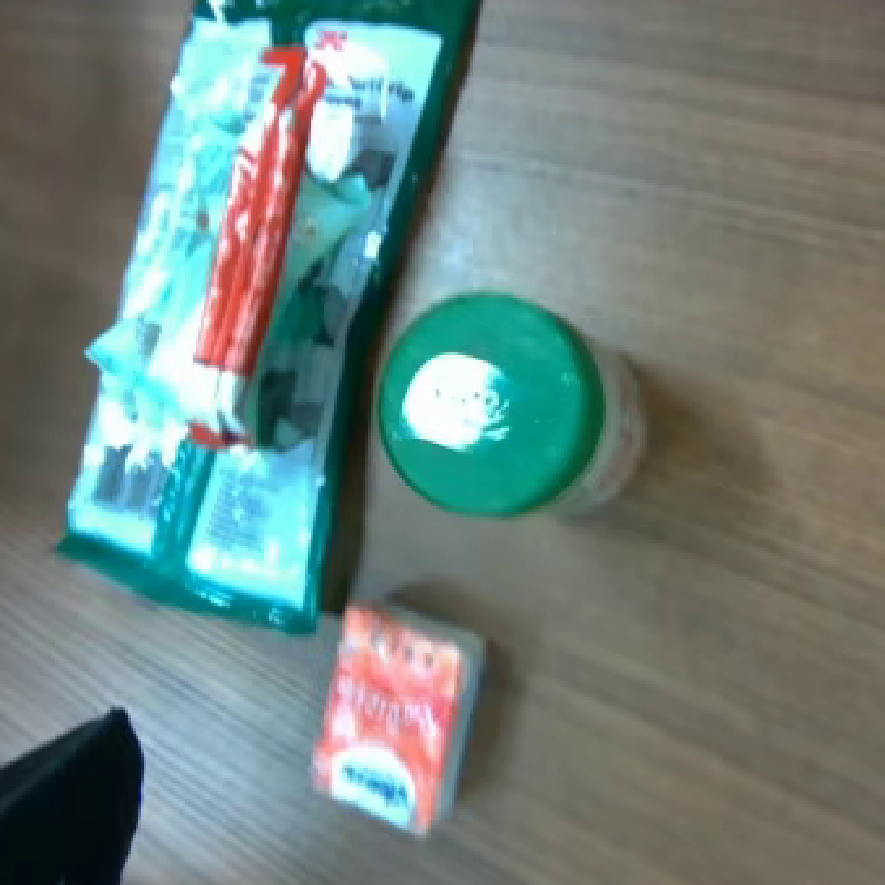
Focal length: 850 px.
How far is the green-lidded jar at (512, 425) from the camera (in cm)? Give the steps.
Real size ≈ 6.2 cm
Edge pixels: (512, 298), (512, 515)
Apparent size = 515 - 298 = 217 px
Distance = focal length * real size / apparent size = 850 * 6.2 / 217 = 24.3 cm
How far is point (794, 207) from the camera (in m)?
0.300
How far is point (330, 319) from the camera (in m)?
0.338
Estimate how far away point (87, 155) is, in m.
0.412
